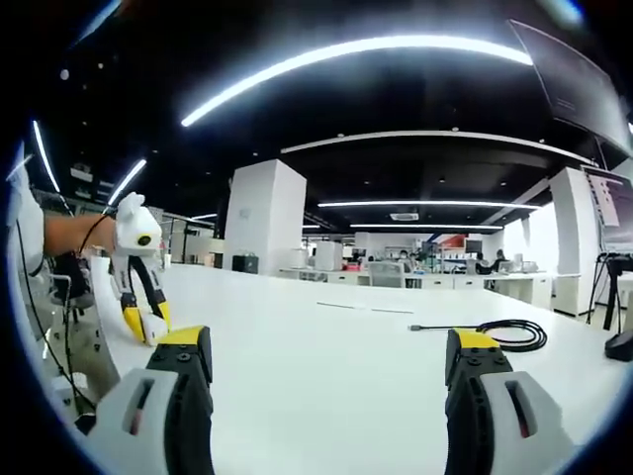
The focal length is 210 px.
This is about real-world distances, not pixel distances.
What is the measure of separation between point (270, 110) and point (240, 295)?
2.654 m

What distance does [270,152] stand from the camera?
3339 millimetres

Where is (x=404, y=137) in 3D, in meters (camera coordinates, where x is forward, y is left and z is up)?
(2.736, -1.158, 1.586)

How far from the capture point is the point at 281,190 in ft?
11.202

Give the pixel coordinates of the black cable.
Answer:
(500, 332)

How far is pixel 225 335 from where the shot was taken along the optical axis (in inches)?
11.29

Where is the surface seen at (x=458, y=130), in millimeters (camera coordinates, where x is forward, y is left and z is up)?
(2113, -1766, 1505)

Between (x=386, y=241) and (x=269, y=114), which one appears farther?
(x=386, y=241)

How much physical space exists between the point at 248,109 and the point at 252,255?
215.9 centimetres

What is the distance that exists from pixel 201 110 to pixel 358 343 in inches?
111.79

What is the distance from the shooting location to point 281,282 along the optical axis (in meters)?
1.206

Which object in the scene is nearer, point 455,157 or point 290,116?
point 290,116

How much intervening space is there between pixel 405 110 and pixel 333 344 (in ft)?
9.388

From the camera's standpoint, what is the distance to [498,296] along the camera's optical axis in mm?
653

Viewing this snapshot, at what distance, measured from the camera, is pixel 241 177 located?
3.506 metres

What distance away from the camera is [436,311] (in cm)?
52.2

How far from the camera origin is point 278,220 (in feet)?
11.025

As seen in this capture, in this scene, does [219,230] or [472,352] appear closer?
[472,352]
